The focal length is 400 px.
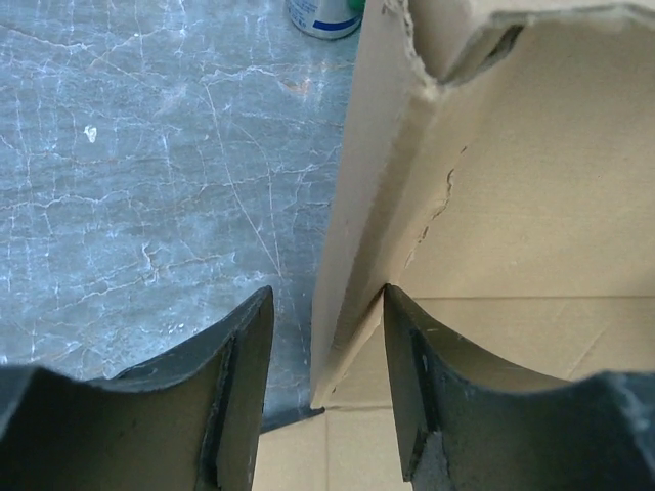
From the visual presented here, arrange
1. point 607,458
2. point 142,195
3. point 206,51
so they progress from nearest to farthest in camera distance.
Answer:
1. point 607,458
2. point 142,195
3. point 206,51

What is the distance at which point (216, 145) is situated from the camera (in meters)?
0.240

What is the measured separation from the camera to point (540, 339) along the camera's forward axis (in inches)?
9.66

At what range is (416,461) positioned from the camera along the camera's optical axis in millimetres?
95

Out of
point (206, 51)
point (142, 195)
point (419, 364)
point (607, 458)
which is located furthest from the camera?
point (206, 51)

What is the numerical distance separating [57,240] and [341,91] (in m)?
0.188

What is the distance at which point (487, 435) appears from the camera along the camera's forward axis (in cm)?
5.5

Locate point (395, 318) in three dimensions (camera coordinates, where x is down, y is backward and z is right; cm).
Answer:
(2.2, -12.3, 1.9)

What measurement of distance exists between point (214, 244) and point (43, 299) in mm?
92

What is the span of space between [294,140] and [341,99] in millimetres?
43

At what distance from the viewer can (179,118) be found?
24.0 centimetres

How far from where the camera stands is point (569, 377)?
0.795 ft

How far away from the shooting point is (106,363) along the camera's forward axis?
0.680ft

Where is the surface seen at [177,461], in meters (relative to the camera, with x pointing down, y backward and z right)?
(0.034, -0.063, -0.025)

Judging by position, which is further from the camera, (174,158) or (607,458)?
(174,158)

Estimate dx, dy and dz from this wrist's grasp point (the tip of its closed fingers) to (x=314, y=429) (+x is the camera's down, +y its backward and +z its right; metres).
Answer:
(0.079, -0.065, -0.008)

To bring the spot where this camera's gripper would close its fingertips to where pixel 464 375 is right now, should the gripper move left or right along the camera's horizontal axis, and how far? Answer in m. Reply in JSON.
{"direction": "right", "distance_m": 0.025}

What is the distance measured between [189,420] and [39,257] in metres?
0.203

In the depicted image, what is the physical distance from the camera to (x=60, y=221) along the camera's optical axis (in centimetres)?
21.8

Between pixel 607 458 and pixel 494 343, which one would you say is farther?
pixel 494 343

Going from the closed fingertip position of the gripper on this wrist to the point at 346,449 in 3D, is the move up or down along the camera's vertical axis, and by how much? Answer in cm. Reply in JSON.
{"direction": "down", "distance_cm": 9.0}

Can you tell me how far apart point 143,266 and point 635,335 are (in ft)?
0.994

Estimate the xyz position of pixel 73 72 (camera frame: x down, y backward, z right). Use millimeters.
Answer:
(-104, -236, -155)

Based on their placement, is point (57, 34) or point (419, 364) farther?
point (57, 34)

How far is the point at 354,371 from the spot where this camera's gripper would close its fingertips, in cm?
9.2

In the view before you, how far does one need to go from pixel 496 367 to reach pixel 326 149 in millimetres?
195

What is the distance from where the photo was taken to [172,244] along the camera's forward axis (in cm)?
22.5
